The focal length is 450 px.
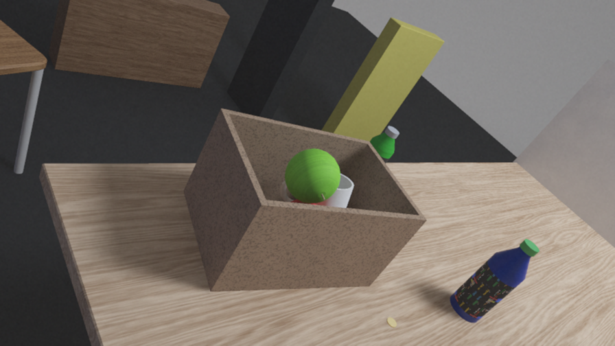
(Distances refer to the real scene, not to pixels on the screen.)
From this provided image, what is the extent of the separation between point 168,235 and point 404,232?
359 millimetres

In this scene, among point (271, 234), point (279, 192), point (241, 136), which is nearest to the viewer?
point (271, 234)

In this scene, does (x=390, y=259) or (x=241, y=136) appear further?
(x=390, y=259)

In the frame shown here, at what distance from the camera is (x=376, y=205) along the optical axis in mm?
783

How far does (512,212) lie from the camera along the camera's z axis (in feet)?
4.591

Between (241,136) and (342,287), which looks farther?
(342,287)

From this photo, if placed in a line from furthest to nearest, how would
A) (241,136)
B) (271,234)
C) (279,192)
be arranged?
(279,192) > (241,136) > (271,234)

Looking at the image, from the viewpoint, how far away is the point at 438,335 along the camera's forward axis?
0.775 m

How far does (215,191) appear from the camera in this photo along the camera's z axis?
639mm

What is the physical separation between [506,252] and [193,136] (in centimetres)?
177.4

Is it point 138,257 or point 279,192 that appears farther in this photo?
point 279,192

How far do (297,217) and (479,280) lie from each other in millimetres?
433

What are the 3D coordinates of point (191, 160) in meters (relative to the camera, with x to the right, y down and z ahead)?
(-0.549, -0.060, 2.110)

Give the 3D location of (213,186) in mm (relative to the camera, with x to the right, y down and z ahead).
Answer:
(-137, 19, 648)

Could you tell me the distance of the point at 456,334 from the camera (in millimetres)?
800

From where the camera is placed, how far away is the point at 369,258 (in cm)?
71.7

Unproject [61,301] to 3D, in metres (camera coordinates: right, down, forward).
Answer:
(-0.717, 0.375, 1.303)

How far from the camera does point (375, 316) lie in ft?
2.409

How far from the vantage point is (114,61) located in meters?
2.270

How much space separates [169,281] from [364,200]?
1.217ft

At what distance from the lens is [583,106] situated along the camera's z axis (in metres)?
1.687

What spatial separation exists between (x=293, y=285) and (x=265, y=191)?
191 millimetres

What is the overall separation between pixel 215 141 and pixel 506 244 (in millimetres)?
886
